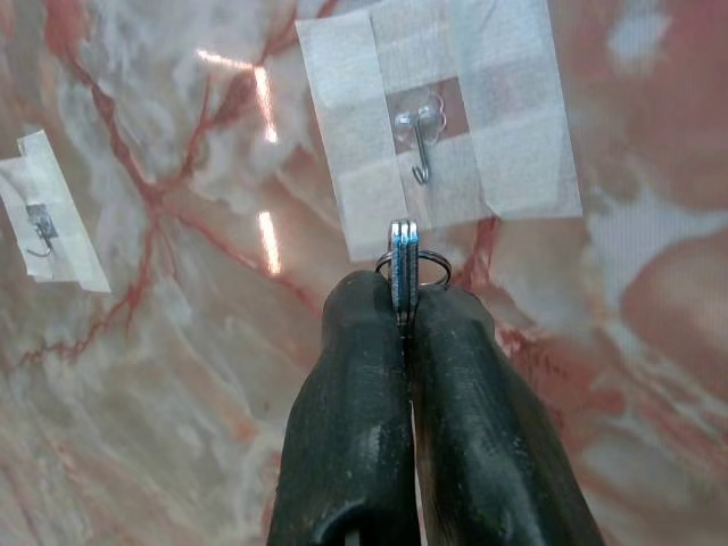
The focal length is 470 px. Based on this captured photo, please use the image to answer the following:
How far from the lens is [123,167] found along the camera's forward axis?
0.274 m

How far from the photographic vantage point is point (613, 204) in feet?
0.550

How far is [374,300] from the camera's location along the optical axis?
8.7 centimetres

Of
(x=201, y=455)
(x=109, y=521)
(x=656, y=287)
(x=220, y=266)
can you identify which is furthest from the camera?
(x=109, y=521)

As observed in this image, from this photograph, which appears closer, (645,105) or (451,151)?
(645,105)

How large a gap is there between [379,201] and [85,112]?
0.199 m

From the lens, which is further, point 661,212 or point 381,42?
point 381,42

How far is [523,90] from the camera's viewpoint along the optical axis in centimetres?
16.8

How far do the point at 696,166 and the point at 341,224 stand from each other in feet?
0.458

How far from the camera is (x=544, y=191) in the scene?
176 mm

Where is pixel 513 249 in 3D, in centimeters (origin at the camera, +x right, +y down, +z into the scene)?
(5.8, -0.9, 18.8)

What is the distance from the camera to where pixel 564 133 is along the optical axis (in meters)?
0.167

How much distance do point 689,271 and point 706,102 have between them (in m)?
0.057

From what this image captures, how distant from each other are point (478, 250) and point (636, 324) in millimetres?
66

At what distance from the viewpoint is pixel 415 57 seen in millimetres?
181

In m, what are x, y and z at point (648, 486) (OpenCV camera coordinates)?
(0.118, 0.091, 0.195)

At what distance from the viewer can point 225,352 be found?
0.284 meters

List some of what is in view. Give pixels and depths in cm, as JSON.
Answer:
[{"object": "keys", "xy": [404, 264], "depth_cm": 9.0}]
